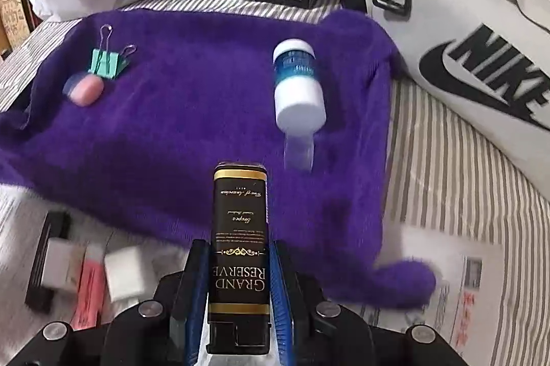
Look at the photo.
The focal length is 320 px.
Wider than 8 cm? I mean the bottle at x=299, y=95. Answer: Nope.
